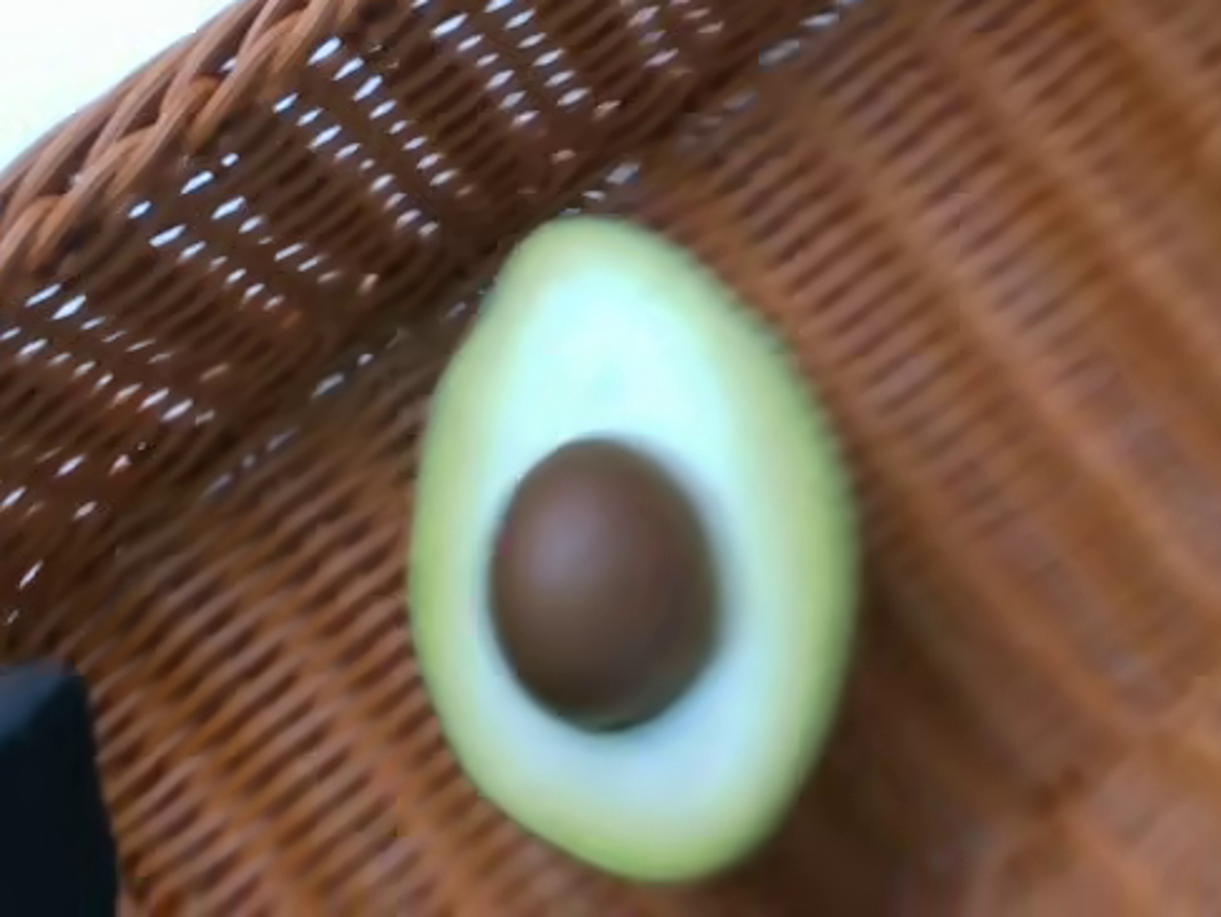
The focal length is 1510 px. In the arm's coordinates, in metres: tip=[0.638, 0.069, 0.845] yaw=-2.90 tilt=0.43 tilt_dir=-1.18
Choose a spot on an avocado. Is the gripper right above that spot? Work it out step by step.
Avocado: at (631, 576)
Spot straight below the gripper: (708, 589)
Error right in the image ≈ -0.009 m
Error up in the image ≈ 0.002 m
Image right, in the arm's axes = (cos(yaw), sin(yaw)) = (cos(-2.90), sin(-2.90)) = (-0.971, -0.239)
Image up, in the arm's axes = (-sin(yaw), cos(yaw)) = (0.239, -0.971)
Move = error right × image right + error up × image up = -0.009 × (-0.971, -0.239) + 0.002 × (0.239, -0.971) = (0.009, 0.000) m
Goal = tip + move = (0.638, 0.069) + (0.009, 0.000) = (0.647, 0.069) m
Distance to move = √(0.009² + 0.000²) = 0.009 m
Lined up (within 0.02 m)? 0.009 < 0.02, so yes
